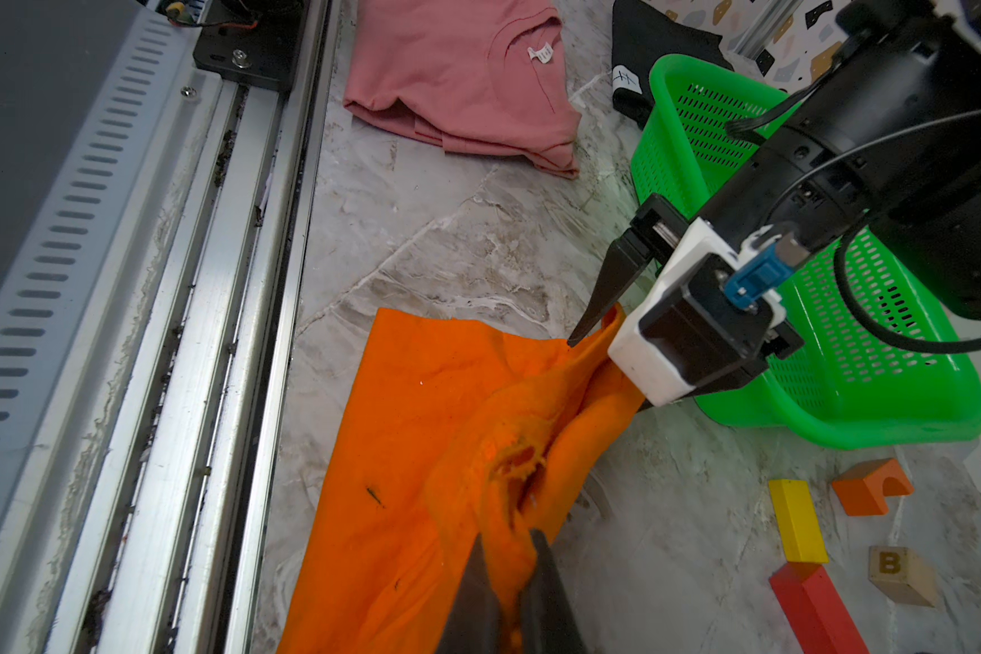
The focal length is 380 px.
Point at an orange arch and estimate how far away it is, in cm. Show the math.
Position in the image: (872, 485)
Edge pixels: (843, 506), (903, 470)
Size in the image = sqrt((903 - 843)^2 + (506 - 470)^2) = 70 px
Physical size: about 6.6 cm
Depth = focal length * physical size / size in the image = 380 * 6.6 / 70 = 35.8 cm
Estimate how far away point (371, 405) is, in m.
0.245
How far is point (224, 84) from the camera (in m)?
0.315
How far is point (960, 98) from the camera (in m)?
0.148
